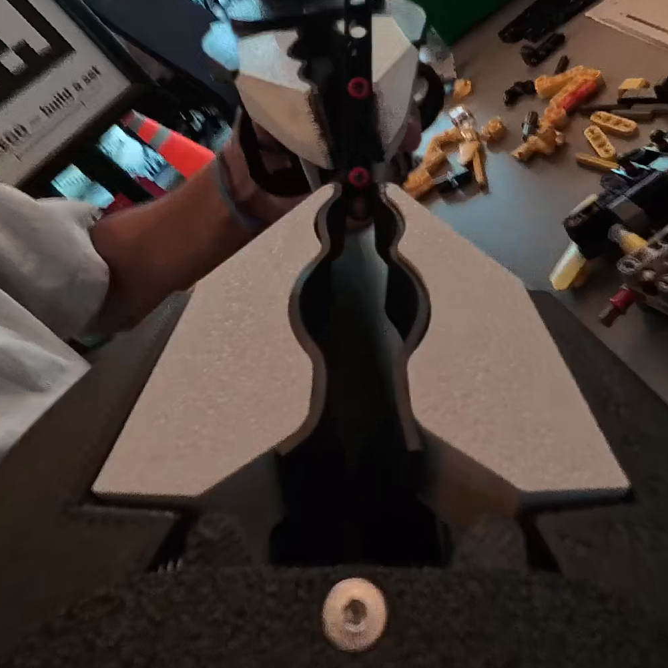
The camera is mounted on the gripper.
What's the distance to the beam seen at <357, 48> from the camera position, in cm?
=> Looks like 12.5 cm.
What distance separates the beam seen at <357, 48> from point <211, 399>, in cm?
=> approx 9.6 cm
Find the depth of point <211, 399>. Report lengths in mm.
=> It's 79 mm away.
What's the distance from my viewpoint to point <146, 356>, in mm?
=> I'd say 86 mm.
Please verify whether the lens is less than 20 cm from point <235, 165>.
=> no
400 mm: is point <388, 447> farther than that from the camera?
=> no
